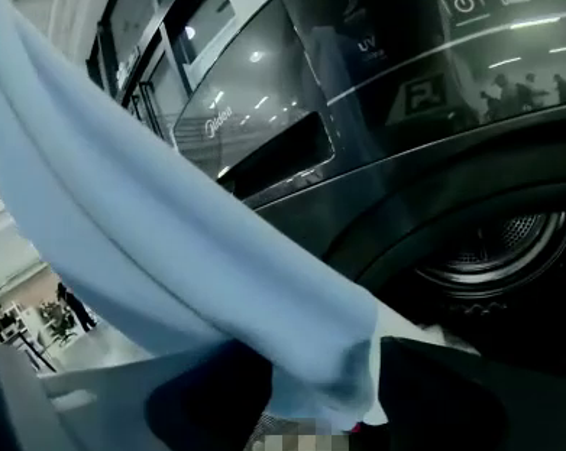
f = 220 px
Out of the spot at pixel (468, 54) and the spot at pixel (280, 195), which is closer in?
spot at pixel (468, 54)
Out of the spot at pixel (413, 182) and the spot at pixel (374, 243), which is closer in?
spot at pixel (413, 182)
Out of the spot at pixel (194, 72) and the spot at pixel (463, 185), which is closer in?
spot at pixel (463, 185)
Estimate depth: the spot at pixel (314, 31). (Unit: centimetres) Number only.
9.7
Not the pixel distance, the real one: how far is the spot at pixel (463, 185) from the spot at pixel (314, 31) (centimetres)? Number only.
11.6
